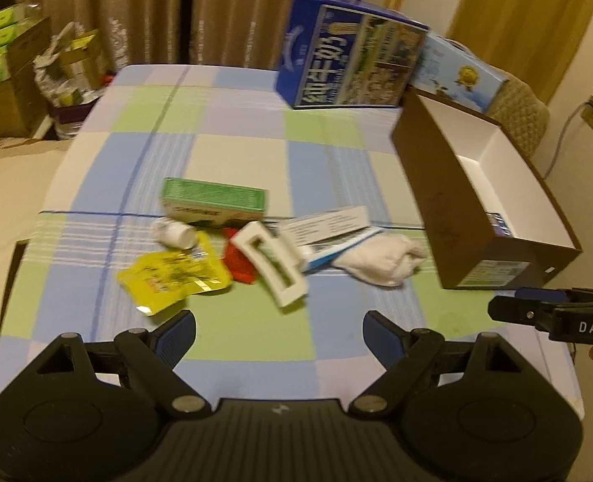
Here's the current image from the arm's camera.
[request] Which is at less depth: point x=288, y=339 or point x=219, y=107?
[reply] Point x=288, y=339.
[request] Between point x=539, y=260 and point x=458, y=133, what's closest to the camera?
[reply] Point x=539, y=260.
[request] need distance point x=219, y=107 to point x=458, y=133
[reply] About 0.485 metres.
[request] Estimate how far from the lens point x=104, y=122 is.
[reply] About 0.431 metres.
